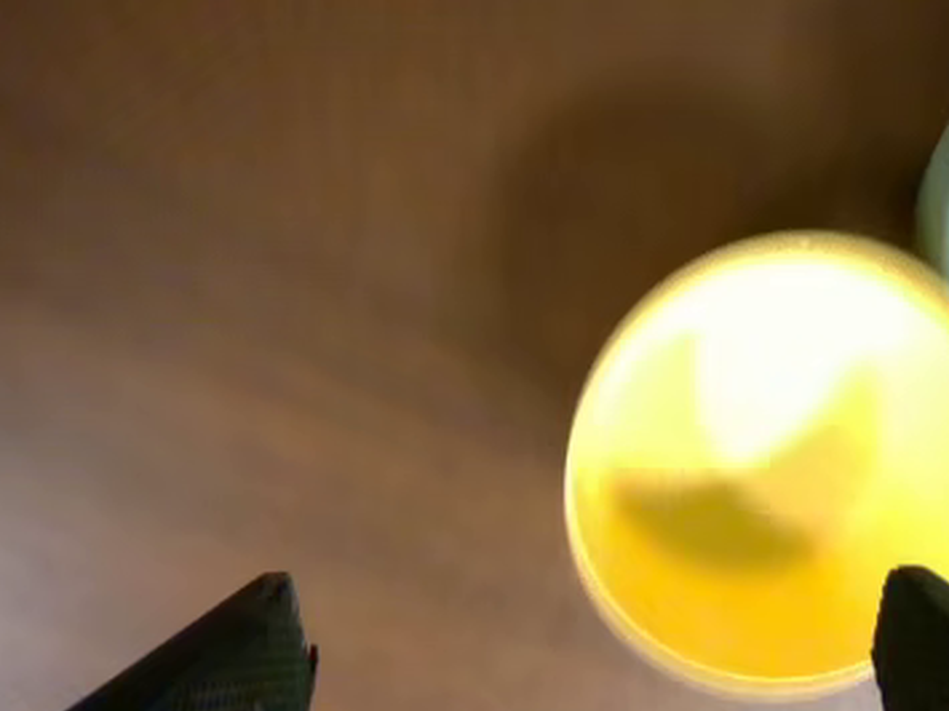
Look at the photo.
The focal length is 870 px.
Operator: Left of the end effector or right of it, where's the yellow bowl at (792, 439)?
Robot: right
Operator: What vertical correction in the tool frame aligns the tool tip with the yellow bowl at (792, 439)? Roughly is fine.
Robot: down: 3in
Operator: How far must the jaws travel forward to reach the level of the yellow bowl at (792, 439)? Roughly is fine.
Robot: 6in
